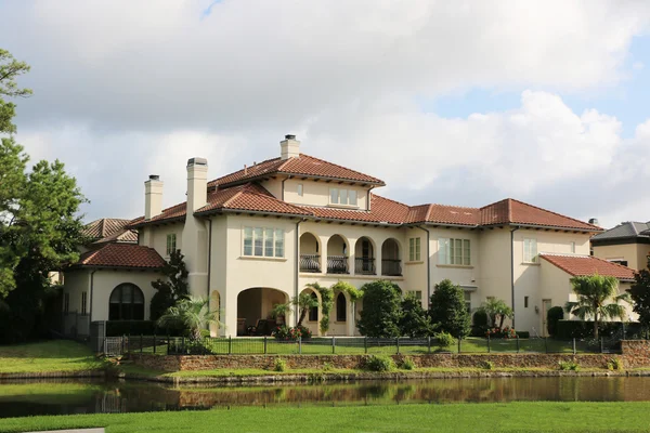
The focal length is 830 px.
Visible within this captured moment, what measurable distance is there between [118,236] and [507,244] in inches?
1014

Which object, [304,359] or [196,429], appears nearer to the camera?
[196,429]

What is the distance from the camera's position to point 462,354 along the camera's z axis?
128ft

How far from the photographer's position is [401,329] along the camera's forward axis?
135ft

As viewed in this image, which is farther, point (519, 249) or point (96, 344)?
point (519, 249)

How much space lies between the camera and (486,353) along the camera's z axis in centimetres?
3981

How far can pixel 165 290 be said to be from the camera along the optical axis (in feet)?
141

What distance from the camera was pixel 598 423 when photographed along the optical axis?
65.6ft

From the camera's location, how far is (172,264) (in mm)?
43125

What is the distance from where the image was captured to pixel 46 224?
129 ft

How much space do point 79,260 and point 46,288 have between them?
223cm

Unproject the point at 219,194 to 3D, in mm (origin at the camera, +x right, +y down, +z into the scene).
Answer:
(-5891, -1239, 46344)

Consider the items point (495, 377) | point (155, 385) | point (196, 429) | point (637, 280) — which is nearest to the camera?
point (196, 429)

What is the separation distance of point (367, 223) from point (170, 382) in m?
18.2

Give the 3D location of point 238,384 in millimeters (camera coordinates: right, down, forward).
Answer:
(-3362, 6576, 32438)

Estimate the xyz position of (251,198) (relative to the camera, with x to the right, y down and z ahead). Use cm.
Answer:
(-380, -93, 4316)

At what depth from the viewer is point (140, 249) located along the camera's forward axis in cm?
4603

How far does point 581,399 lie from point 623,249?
41631 millimetres

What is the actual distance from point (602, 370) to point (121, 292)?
967 inches

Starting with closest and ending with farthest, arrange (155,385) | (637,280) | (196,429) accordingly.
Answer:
(196,429)
(155,385)
(637,280)

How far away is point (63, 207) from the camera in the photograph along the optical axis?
4216 centimetres

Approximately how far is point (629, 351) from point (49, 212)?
96.5 feet

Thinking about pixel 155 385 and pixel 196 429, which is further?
pixel 155 385
